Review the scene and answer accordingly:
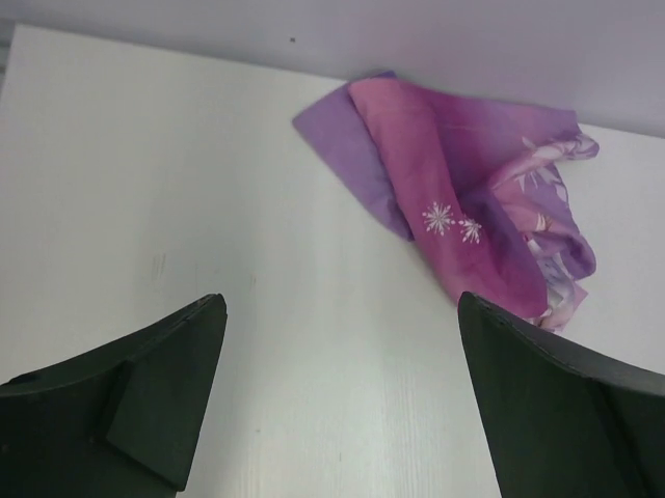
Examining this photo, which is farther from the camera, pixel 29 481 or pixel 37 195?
pixel 37 195

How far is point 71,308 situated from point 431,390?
365 mm

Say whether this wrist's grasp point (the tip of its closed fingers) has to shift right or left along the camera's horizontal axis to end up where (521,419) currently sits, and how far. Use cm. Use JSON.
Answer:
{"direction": "right", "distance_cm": 4.4}

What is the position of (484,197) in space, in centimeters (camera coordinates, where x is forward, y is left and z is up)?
(43.6, -15.8, 5.6)

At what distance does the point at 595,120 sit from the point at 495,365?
62.3 cm

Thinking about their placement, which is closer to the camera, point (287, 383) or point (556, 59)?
point (287, 383)

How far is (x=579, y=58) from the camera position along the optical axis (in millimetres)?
464

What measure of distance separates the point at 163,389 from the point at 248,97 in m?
0.418

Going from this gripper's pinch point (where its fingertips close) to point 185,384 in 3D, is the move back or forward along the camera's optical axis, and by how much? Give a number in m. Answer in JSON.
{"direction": "back", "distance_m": 0.036}

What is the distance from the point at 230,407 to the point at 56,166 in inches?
11.38

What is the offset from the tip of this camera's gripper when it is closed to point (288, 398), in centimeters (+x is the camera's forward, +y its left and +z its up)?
(25.0, 5.0, -12.8)

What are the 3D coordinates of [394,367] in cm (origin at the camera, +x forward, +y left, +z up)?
(42.8, -6.0, -12.5)

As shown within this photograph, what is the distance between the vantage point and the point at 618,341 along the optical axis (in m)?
0.512

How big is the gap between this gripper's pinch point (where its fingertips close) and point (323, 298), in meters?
0.280

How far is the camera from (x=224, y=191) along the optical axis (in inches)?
16.82

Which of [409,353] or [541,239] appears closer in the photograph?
[409,353]

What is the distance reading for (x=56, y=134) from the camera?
39.9cm

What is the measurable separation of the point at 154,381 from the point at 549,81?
1.864ft

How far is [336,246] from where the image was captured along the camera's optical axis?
44.3 centimetres

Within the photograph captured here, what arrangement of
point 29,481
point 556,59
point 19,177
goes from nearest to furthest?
point 29,481 < point 19,177 < point 556,59

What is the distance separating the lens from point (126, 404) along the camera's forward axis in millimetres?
83

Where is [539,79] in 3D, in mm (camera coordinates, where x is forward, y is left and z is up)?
(501, -252, 213)

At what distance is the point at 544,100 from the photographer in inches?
21.48

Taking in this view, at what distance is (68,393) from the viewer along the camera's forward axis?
66 mm

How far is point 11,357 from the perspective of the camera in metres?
0.351

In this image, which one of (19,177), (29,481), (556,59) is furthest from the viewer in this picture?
(556,59)

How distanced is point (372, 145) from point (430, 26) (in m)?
0.138
